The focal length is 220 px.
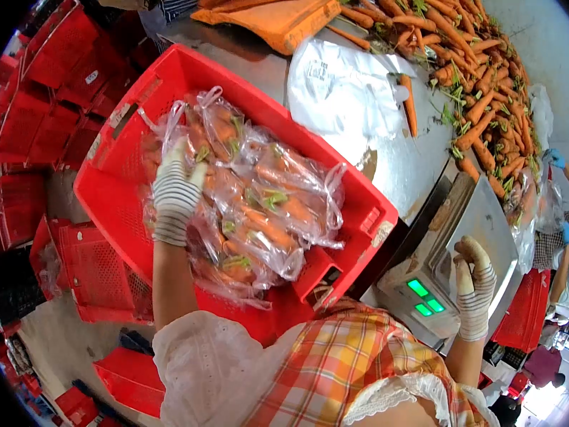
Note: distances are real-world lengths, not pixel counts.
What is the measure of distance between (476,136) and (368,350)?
0.565 metres

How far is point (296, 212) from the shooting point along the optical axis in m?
0.434

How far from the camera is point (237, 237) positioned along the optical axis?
41.6 cm

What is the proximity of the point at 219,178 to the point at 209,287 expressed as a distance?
0.250m

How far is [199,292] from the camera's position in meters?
0.461

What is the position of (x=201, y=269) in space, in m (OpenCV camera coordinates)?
(-0.192, 0.128, 0.465)

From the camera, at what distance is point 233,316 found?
46.6 centimetres

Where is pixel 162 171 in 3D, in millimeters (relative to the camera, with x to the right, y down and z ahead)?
(-203, -69, 316)

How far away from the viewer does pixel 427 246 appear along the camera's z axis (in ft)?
1.141

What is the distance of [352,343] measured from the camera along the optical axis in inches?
8.36

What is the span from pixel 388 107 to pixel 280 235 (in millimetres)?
366

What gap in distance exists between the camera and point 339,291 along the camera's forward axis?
0.385 meters

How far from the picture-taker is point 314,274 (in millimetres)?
440

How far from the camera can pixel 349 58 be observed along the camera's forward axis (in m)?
0.382

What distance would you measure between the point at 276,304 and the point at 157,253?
0.331 meters

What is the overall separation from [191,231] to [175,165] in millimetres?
213

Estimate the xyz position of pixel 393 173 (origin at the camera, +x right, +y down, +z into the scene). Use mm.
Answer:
(227, -85, 412)

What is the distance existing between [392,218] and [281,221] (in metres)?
0.229
